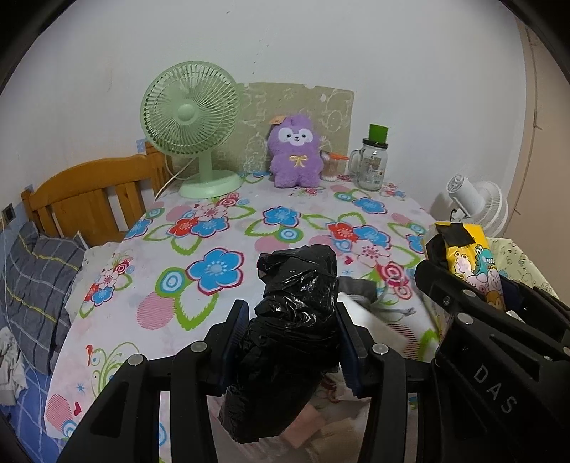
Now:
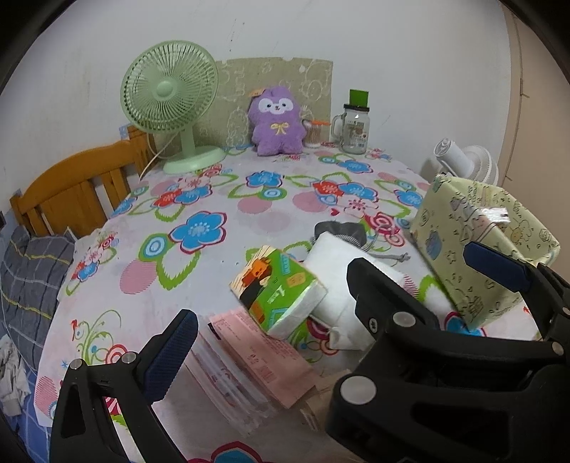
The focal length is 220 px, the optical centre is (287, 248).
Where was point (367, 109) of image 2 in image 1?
[385, 146]
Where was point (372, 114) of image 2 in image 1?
[389, 148]
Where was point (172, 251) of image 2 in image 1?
[190, 290]
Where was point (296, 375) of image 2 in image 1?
[306, 421]
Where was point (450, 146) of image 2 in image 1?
[463, 183]
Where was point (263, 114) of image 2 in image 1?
[283, 144]
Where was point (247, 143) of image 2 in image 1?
[264, 171]
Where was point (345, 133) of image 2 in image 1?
[361, 168]
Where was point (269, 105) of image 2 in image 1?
[289, 135]
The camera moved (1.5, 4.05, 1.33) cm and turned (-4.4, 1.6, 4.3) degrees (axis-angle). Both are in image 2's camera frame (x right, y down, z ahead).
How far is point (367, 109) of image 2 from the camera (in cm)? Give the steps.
Match in image 1: (385, 146)
Lens distortion: too large to triangulate
Depth by eye ≈ 48.0 cm
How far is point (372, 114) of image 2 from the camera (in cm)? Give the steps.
Match in image 1: (389, 148)
Lens distortion: too large to triangulate
Depth by eye ≈ 61.5 cm
